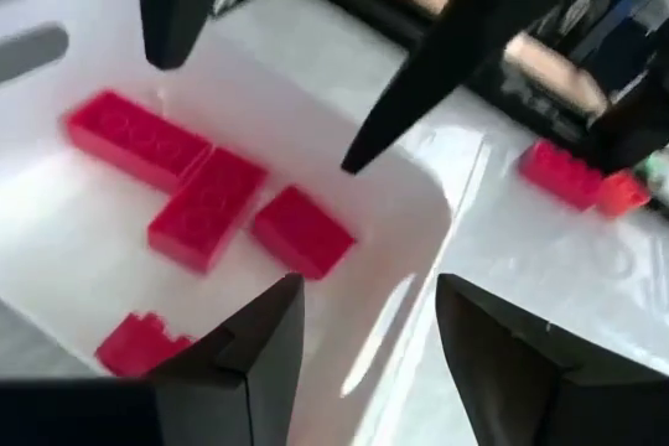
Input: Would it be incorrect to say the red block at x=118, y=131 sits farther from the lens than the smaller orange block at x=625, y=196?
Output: Yes
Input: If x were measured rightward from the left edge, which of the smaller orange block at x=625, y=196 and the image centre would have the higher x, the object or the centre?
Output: The object
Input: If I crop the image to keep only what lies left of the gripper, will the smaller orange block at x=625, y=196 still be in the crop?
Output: No
